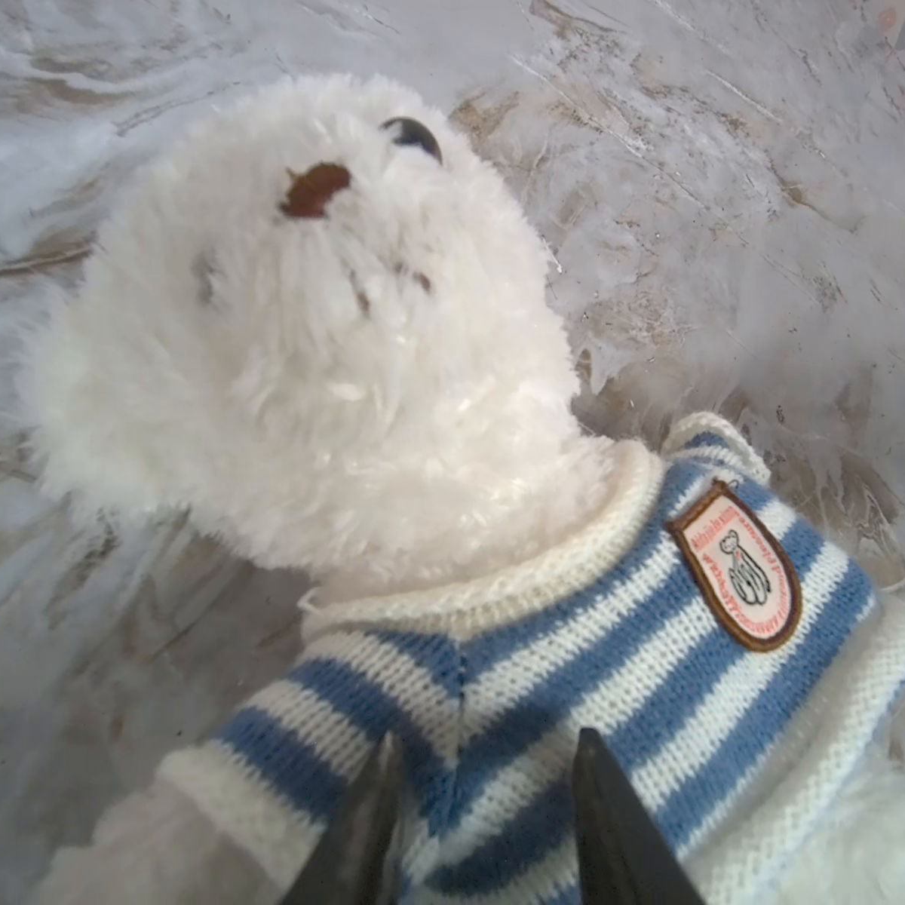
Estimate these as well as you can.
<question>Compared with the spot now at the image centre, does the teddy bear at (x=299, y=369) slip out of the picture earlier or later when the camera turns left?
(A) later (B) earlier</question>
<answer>(A) later</answer>
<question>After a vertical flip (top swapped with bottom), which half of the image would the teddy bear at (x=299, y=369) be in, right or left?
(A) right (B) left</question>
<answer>(B) left</answer>
